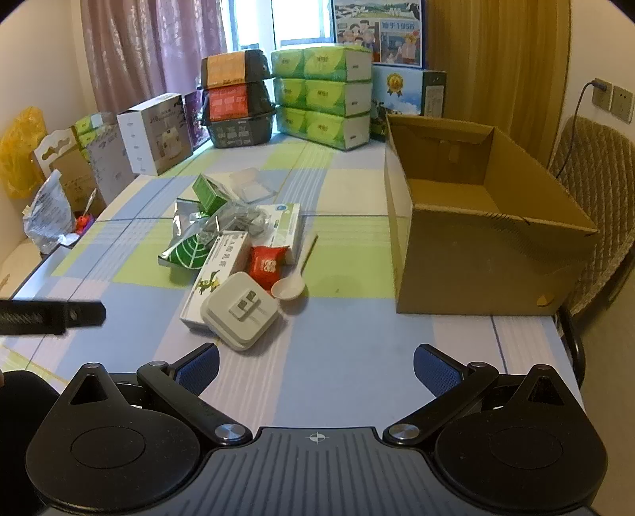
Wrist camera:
In this picture, how far from the camera is the point at (332, 373)?
1: 11 inches
2: 23 inches
3: 49 inches
1

Which of these is closer to the viewer: the point at (93, 187) or the point at (270, 423)?
1: the point at (270, 423)
2: the point at (93, 187)
1

Are the camera and the point at (117, 78) separated by more than 23 inches?
1: Yes
2: No
1

How far does the camera sit from the point at (331, 76)?
1: 5 inches
2: 21 inches
3: 10 inches
2

How far is the point at (226, 406) from where the picture was taken?
1: 18 inches
2: 10 inches
3: 5 inches
4: 3 inches
2

does the camera sit more than 1.8 inches from the point at (114, 386)
1: Yes
2: No
1

Distance from the point at (332, 373) to the point at (117, 78)?
1: 82 inches
2: 118 inches
1

